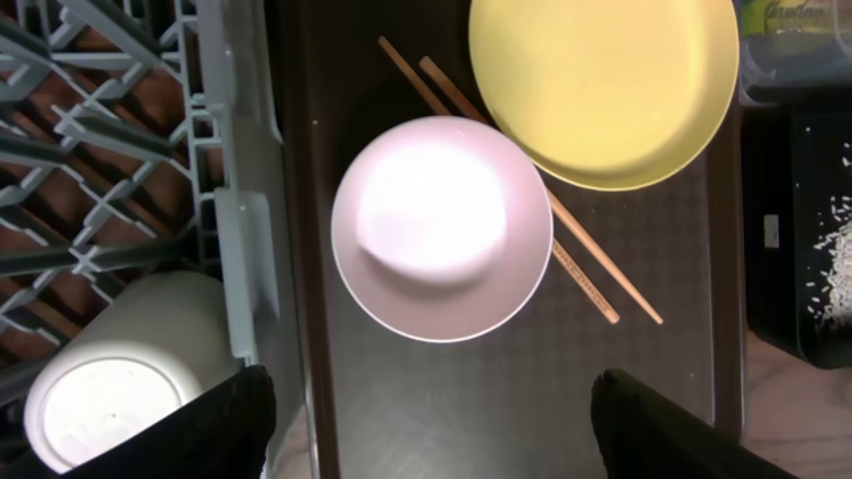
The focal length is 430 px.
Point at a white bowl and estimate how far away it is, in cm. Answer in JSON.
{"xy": [442, 220], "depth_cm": 27.4}
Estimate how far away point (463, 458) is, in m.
0.284
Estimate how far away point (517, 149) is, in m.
0.235
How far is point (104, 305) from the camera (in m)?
0.242
